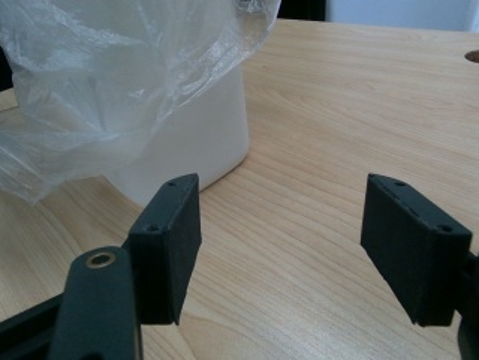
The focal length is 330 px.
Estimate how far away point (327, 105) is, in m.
0.318
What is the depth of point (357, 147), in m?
0.256
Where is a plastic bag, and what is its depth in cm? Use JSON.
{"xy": [105, 93], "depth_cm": 16.3}
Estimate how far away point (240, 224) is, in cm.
20.7
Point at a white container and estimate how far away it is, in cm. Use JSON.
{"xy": [198, 144], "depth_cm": 21.4}
